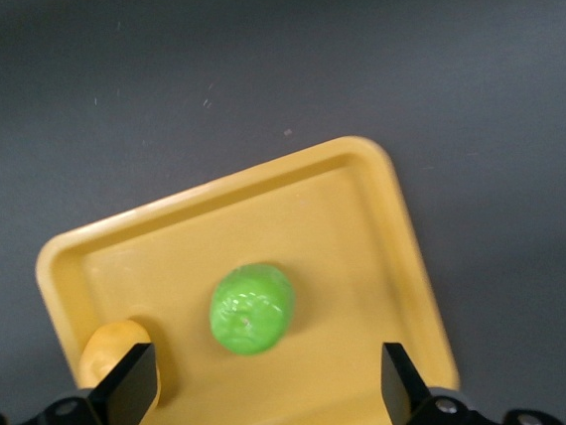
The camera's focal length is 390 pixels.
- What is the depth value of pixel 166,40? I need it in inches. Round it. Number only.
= 14
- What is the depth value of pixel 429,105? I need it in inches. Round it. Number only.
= 14
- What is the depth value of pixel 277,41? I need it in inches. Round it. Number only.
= 14
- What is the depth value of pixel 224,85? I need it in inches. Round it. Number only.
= 14
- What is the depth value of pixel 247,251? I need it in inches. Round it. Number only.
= 14
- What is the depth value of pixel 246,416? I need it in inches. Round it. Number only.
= 15
